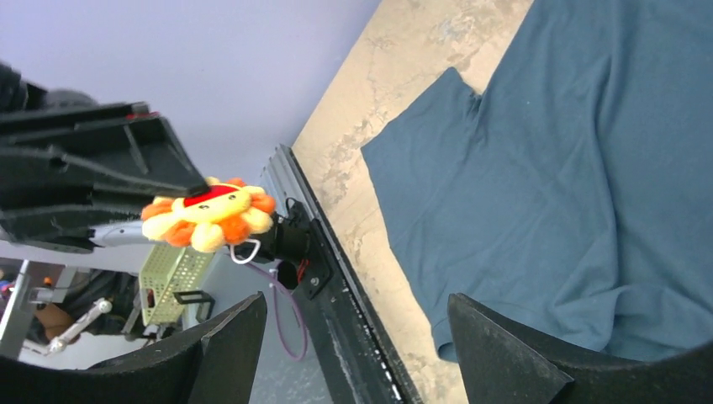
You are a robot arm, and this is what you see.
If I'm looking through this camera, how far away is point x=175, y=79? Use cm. That's 67.5 centimetres.
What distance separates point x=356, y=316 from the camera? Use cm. Estimated at 53.5 centimetres.
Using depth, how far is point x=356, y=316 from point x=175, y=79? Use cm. Estimated: 54.2 centimetres.
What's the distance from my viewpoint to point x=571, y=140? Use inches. The camera is 14.4 inches from point x=571, y=140.
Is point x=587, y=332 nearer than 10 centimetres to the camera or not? no
